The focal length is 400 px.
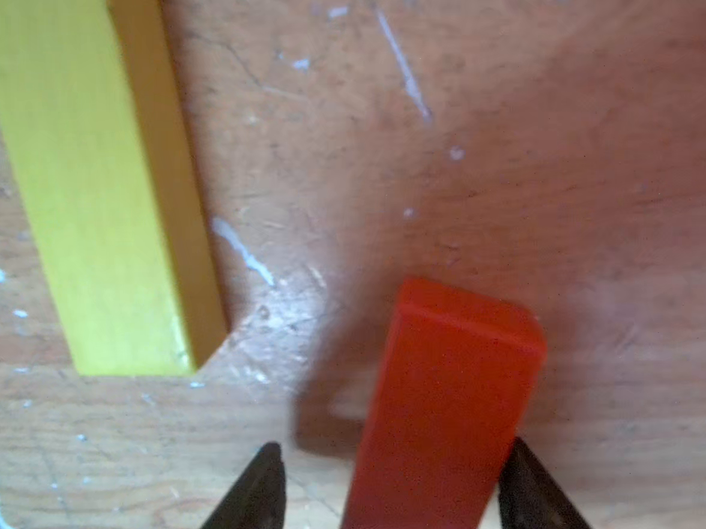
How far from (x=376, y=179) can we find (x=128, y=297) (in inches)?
2.20

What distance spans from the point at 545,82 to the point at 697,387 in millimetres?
71

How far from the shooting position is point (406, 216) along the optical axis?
0.281 ft

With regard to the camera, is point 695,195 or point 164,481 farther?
point 164,481

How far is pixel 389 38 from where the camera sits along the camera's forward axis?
2.98 inches

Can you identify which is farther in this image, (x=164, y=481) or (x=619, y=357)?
(x=164, y=481)

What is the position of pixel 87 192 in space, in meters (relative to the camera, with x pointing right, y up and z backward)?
(-0.051, 0.013, -0.084)

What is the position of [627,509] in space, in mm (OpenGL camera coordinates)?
(67, -56, -97)

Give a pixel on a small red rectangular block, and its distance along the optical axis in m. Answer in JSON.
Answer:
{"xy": [445, 417], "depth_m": 0.082}

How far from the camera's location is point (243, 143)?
0.089m

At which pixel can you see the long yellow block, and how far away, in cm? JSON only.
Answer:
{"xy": [76, 131], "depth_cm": 8.1}

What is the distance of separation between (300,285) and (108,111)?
0.049m

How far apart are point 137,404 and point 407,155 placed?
0.317 feet

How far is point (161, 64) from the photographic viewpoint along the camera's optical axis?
8.2 cm

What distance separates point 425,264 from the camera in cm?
8.8

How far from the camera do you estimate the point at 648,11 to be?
0.064 metres

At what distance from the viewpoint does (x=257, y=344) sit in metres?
0.105

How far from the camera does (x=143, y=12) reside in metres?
0.078

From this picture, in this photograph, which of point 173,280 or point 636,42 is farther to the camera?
point 173,280
